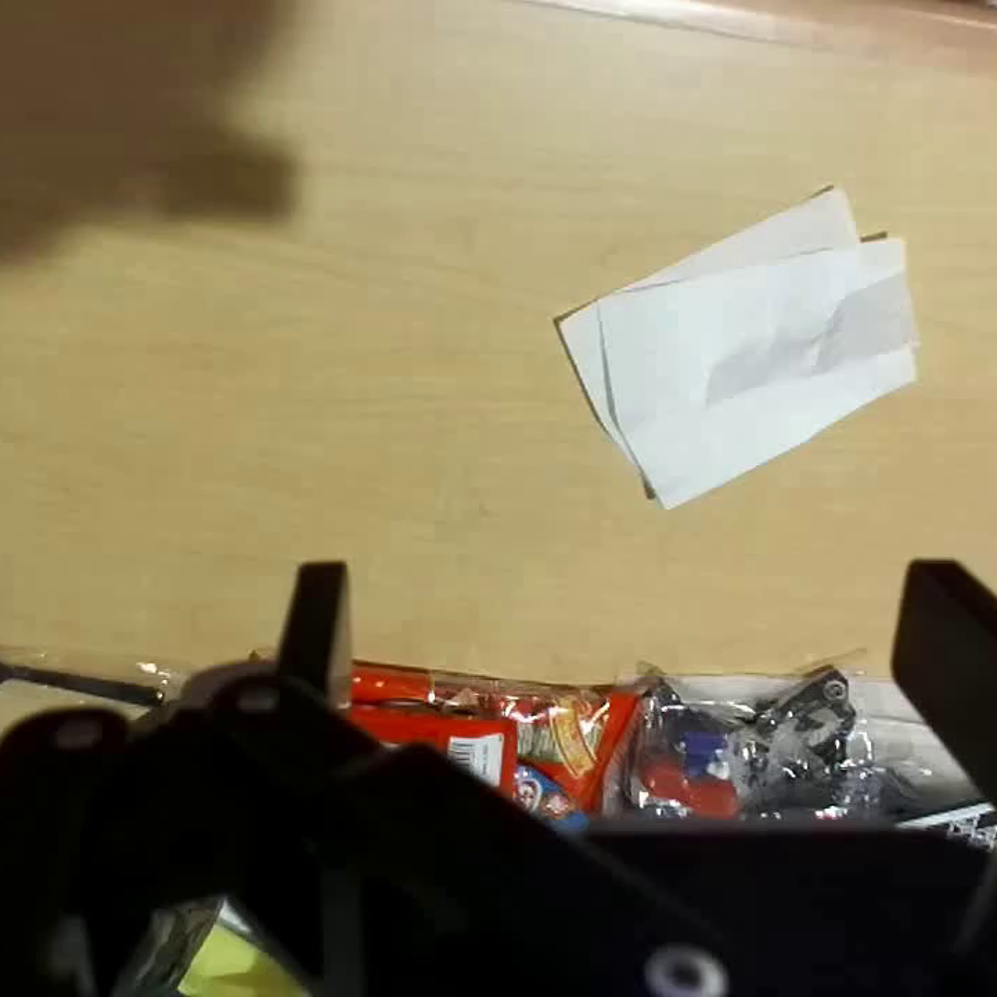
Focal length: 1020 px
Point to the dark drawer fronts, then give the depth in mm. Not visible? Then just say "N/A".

N/A

What's the distance from my viewpoint to the table seen at <407, 348>, in mm? Not visible? Then just say "N/A".

511 mm.

